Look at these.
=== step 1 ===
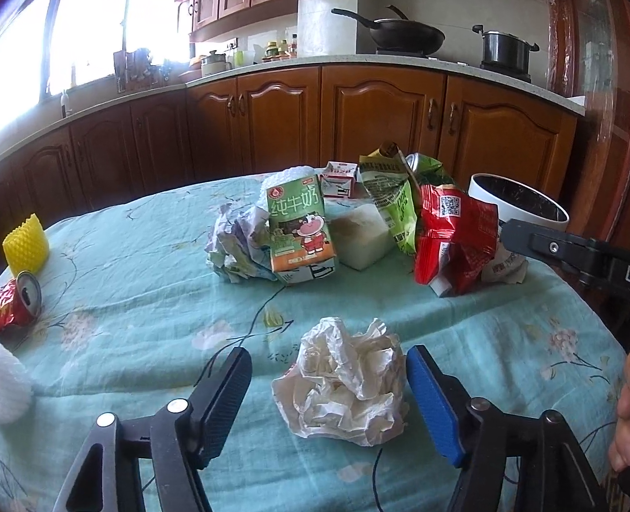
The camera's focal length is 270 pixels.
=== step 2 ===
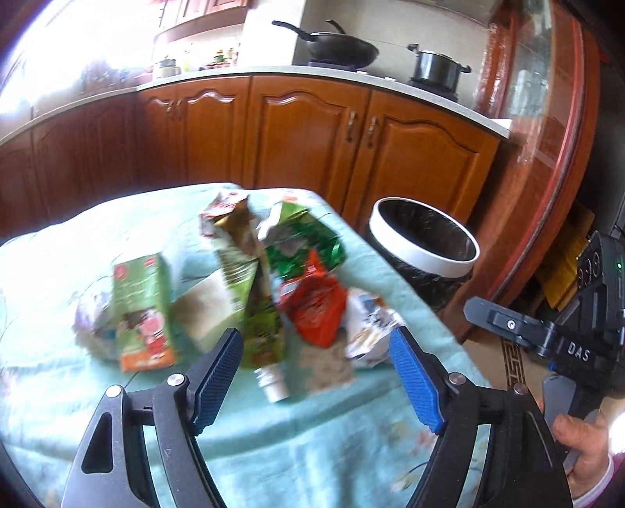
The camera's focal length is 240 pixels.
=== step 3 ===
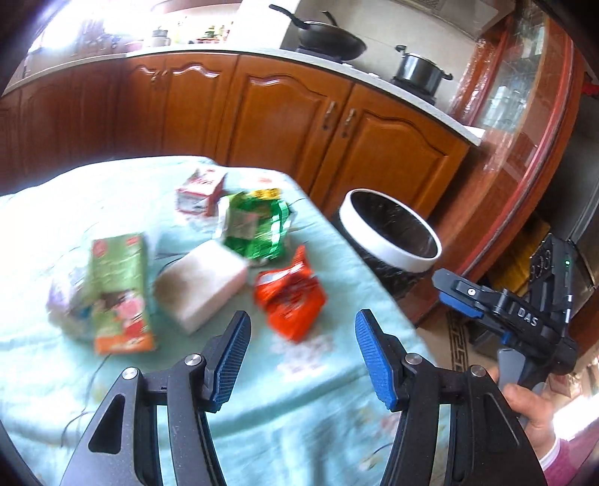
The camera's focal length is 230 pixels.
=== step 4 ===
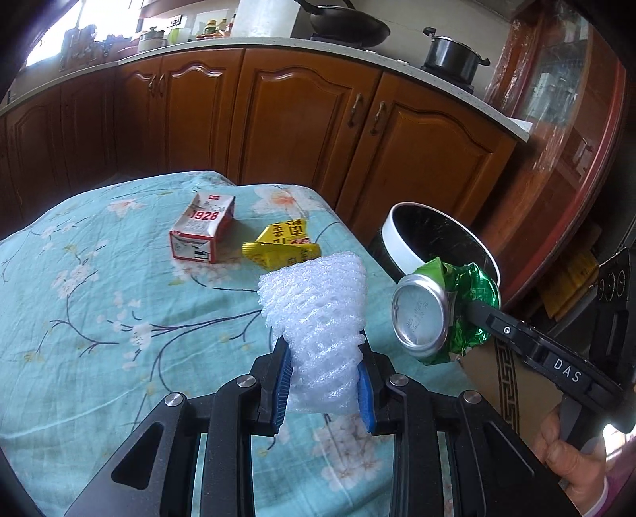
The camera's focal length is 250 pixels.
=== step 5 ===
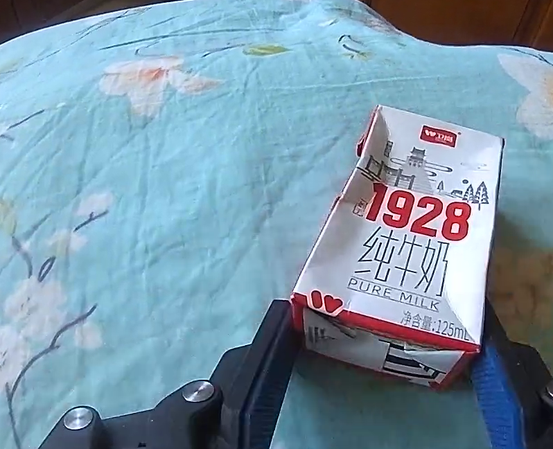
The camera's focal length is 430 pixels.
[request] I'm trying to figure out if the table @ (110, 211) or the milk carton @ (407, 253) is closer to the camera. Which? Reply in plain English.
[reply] From the camera's viewpoint, the closer of the table @ (110, 211) and the milk carton @ (407, 253) is the milk carton.
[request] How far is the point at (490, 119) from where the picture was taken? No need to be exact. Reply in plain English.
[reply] The camera is separated from the point at (490, 119) by 20 cm.
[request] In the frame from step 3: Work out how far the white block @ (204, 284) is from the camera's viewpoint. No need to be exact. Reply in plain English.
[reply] The white block @ (204, 284) lies at roughly 20 cm from the camera.
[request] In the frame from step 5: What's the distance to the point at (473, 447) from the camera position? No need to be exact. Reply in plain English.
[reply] Measured from the camera, the point at (473, 447) is 11 cm away.
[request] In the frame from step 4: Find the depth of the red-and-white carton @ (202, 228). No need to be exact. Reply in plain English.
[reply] The distance from the camera to the red-and-white carton @ (202, 228) is 24 cm.
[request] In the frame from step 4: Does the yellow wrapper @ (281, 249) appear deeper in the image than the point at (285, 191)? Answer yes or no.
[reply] no
